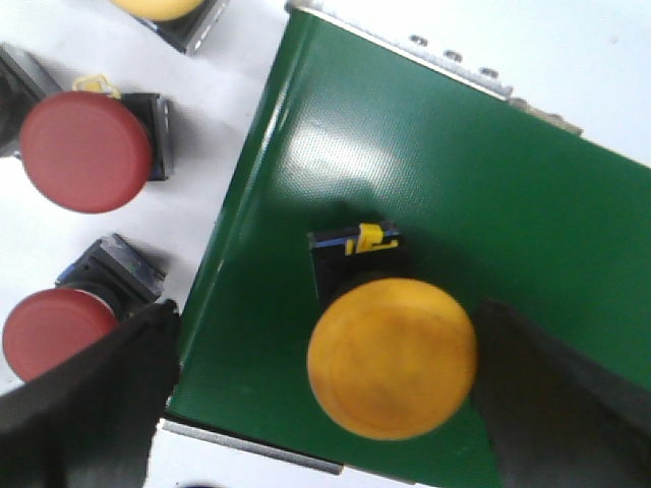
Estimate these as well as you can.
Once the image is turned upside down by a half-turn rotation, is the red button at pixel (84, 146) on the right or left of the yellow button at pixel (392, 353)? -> right
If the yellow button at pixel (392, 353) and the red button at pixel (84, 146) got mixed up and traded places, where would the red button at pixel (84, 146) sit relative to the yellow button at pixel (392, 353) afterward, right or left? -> right
